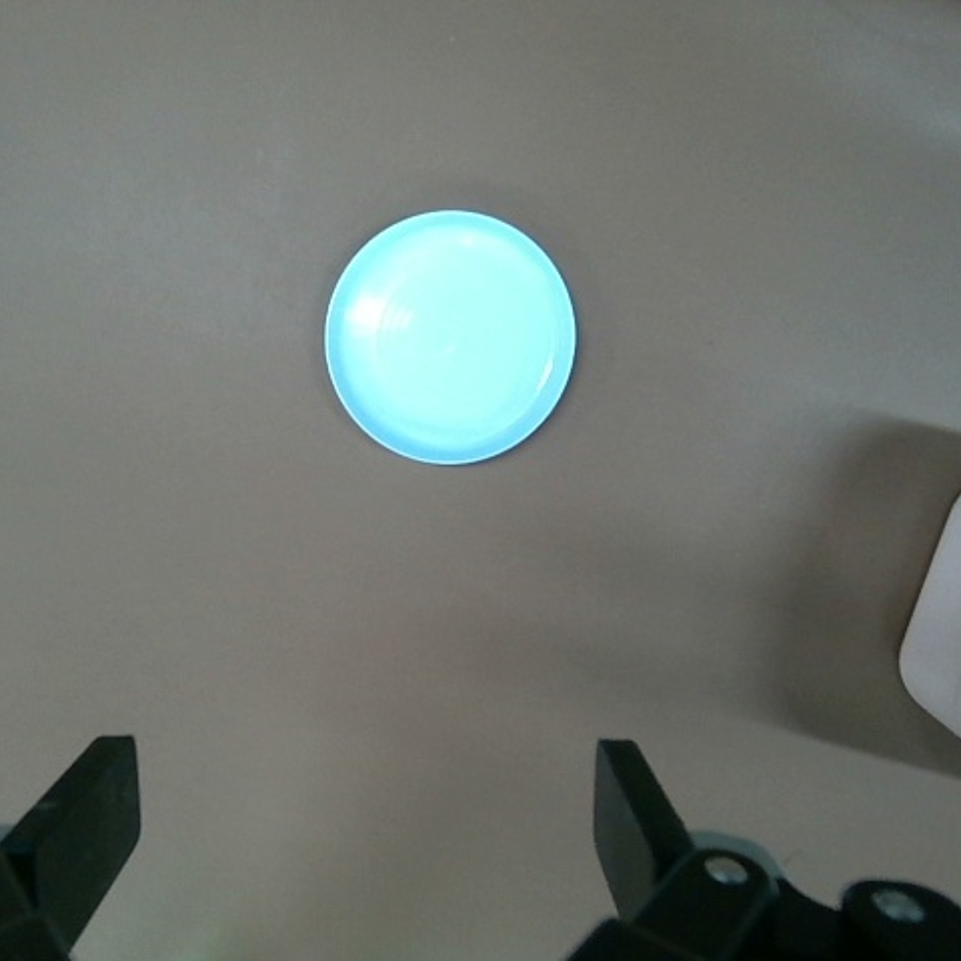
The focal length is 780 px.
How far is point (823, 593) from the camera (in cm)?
60.1
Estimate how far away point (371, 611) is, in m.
0.622
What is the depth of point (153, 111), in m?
0.585
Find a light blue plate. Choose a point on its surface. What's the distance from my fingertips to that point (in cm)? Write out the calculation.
Where the fingertips would meet: at (366, 782), depth ≈ 16.4 cm
Light blue plate: at (451, 335), depth ≈ 58.8 cm
Forward = object depth - fingertip depth = 58.8 - 16.4 = 42.4 cm
Right of the fingertips ≈ 3.8 cm
Down from the fingertips ≈ -17.9 cm
Straight-line distance = √(forward² + right² + down²) = √(42.4² + 3.8² + (-17.9)²) = 46.2 cm
